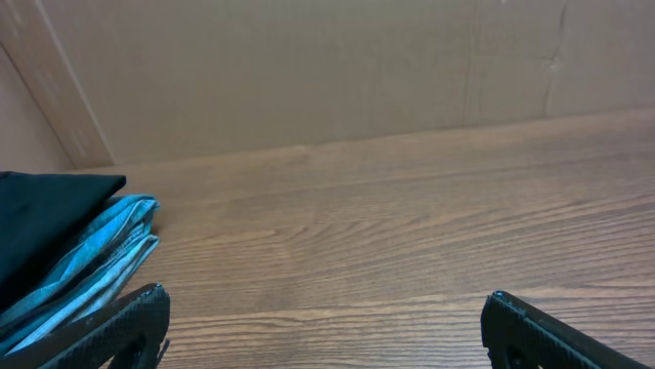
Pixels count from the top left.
The gap from the gripper tips to the black garment at (51,203) is around 35.5 cm.
